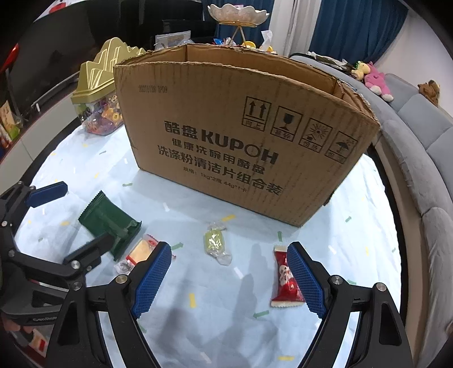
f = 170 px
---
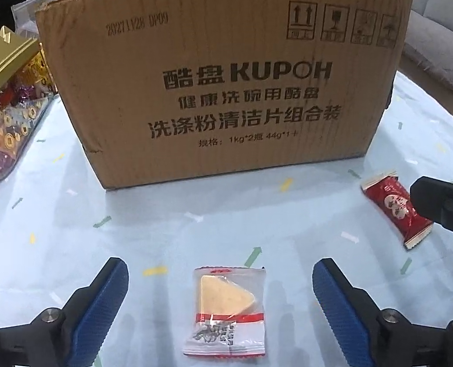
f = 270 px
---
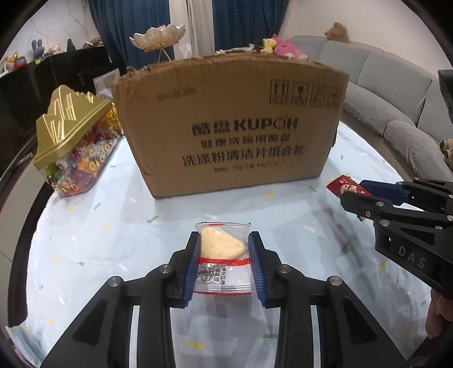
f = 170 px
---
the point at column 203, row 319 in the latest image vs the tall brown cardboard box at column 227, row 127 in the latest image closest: the point at column 203, row 319 in the latest image
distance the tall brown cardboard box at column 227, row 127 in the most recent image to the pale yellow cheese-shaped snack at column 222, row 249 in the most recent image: 0.106 m
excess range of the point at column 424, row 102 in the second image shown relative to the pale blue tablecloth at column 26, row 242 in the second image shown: 0.120 m
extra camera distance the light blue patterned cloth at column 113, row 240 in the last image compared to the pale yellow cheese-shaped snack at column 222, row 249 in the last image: 0.062 m
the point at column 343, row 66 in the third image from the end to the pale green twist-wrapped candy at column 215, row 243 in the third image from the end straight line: 2.285 m
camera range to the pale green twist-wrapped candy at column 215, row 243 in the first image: 0.171 m
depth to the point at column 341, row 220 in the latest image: 0.174 m
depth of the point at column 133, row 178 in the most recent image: 0.248 m
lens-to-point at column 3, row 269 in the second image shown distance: 0.156 m
